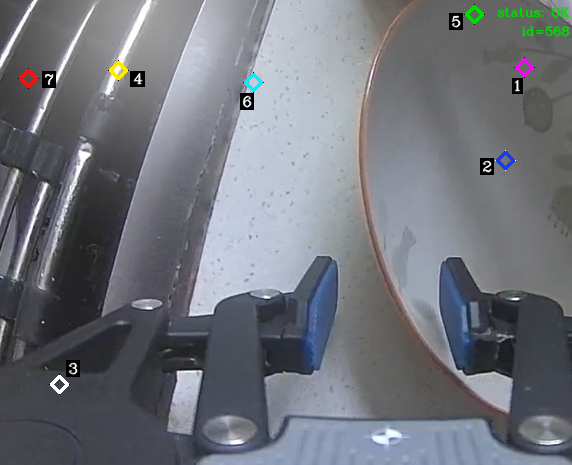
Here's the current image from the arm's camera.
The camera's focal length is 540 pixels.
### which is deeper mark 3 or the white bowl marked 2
The white bowl marked 2

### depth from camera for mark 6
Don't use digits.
Eighteen centimetres

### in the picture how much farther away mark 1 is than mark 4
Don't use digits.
Five centimetres

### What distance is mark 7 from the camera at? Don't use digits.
Twenty-three centimetres

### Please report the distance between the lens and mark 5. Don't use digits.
Twenty centimetres

